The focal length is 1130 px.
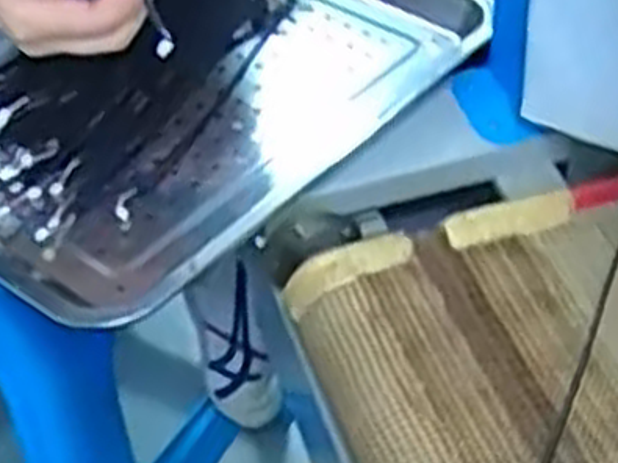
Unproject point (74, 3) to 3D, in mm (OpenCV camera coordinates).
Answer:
(-133, -130, 667)

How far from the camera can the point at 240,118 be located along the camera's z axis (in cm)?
77.8

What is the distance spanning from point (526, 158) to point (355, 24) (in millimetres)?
180

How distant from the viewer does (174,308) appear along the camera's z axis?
1.502 metres

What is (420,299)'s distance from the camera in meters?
0.657

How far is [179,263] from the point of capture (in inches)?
26.12

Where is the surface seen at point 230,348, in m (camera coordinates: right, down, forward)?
(-0.077, 0.116, 1.128)

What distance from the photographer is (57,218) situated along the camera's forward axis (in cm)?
70.8

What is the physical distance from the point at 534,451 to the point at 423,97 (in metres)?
0.296

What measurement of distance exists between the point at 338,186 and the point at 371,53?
0.448 feet

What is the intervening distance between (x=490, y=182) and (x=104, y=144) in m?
0.255

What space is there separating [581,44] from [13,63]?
0.378 metres

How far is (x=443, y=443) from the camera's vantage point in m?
0.583

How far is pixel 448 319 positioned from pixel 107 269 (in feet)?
0.666

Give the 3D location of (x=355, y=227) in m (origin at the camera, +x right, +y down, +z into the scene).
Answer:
(0.030, -0.002, 0.722)

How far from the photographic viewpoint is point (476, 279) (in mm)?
673

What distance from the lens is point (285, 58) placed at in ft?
2.720

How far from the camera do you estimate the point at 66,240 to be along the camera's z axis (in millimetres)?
700

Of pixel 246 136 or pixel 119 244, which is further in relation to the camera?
pixel 246 136
